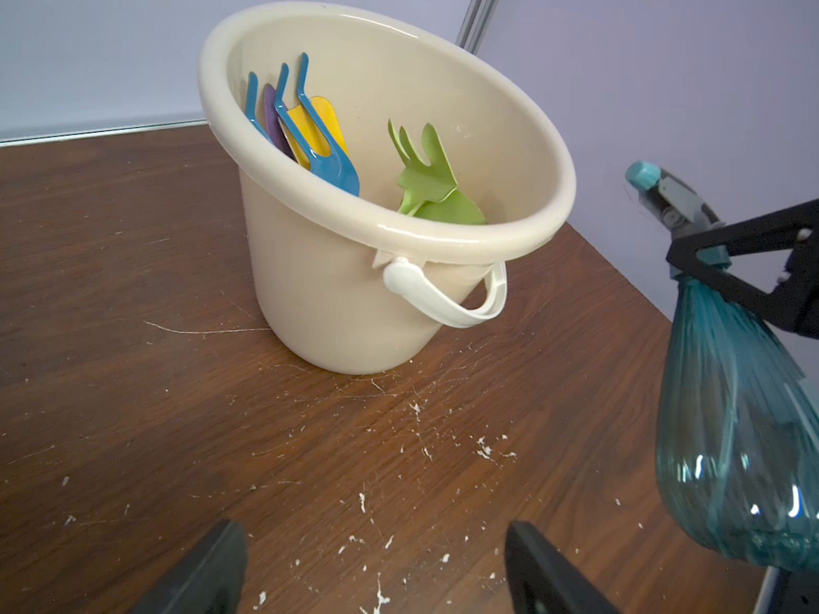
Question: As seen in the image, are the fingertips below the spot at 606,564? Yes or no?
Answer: no

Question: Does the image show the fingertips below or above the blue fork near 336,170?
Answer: below

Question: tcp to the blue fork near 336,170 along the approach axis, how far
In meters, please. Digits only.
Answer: 0.218

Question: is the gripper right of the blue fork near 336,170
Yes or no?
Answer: yes

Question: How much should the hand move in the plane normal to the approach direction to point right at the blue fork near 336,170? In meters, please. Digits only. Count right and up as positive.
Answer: (-0.025, 0.067)

